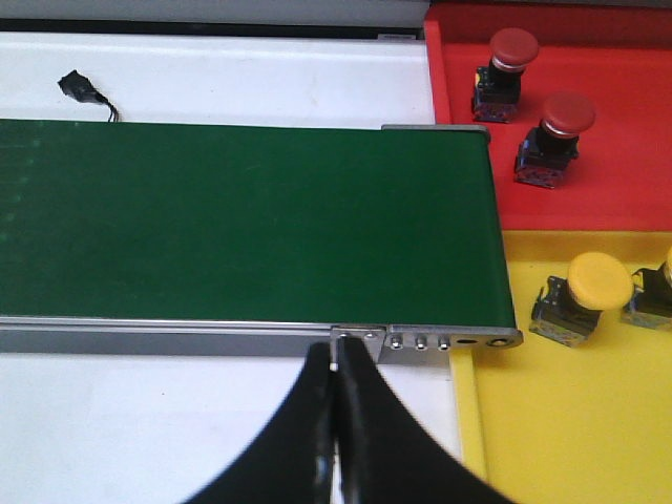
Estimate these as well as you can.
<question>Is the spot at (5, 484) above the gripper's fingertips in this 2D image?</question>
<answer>No.</answer>
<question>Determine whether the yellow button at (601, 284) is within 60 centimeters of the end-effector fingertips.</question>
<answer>Yes.</answer>
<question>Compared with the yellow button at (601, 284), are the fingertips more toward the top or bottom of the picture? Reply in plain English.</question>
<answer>The fingertips are nearer the bottom of the picture than the yellow button at (601, 284).</answer>
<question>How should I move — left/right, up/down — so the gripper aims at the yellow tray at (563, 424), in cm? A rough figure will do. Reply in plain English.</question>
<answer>Translate 15 centimeters to the right and 16 centimeters down.</answer>
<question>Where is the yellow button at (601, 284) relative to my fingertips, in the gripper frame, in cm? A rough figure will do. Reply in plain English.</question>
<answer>In the end effector's own frame, reaching the yellow button at (601, 284) takes a move of 16 centimeters to the right, 6 centimeters down and 18 centimeters forward.</answer>
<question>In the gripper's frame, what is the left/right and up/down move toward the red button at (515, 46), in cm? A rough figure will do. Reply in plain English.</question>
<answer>The in-plane displacement from the gripper axis to the red button at (515, 46) amounts to 14 centimeters to the right and 7 centimeters up.</answer>
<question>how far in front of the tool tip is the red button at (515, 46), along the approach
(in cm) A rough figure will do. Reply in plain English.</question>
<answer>33 centimeters more.</answer>
